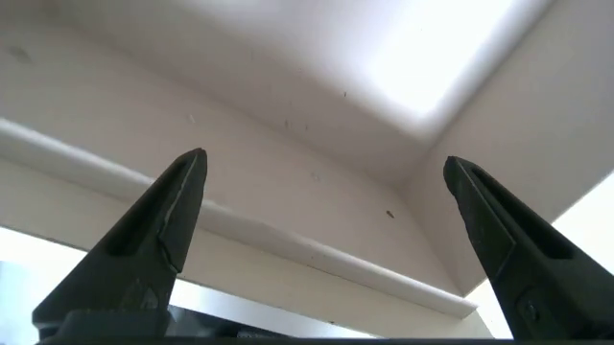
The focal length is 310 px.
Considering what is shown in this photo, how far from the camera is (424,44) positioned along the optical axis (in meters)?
0.26

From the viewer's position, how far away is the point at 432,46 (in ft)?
0.84
